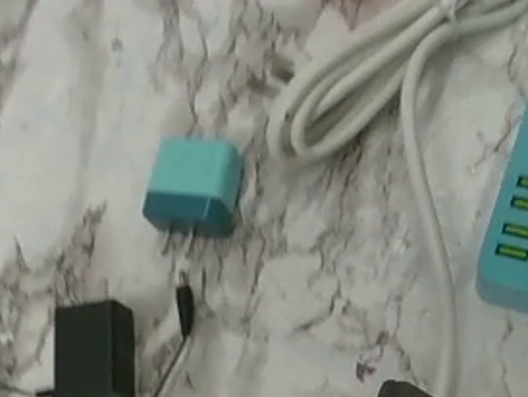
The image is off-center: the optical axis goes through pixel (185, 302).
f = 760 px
Query: Express the location of the teal plug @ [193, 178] relative to the camera as a 3D vector in millimetres, with the axes being x right, y down, z forward.
Result: (4, -62, 377)
